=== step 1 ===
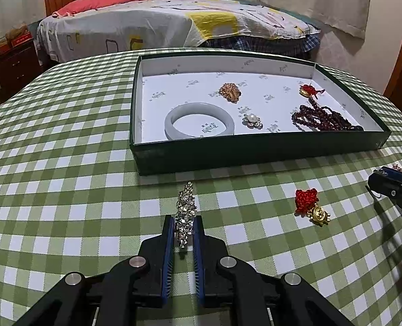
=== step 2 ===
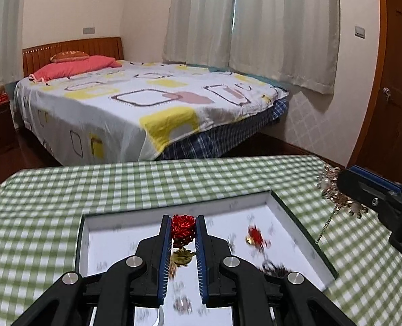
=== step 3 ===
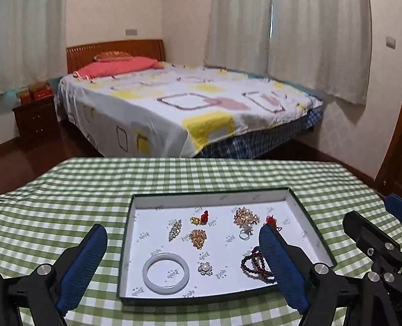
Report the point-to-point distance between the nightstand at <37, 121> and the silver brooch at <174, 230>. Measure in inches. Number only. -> 80.7
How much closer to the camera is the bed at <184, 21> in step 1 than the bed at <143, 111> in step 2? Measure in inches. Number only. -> 4.8
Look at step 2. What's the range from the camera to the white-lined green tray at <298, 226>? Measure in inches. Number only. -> 12.0
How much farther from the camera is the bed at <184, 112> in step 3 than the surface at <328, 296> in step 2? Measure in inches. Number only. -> 19.2
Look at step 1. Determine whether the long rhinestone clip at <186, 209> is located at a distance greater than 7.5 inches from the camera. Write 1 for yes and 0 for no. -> 0
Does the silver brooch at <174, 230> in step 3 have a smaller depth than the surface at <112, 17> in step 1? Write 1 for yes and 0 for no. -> 1
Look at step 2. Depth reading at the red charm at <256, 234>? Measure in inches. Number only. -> 12.5
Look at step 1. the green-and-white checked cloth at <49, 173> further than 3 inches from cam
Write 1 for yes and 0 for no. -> 1
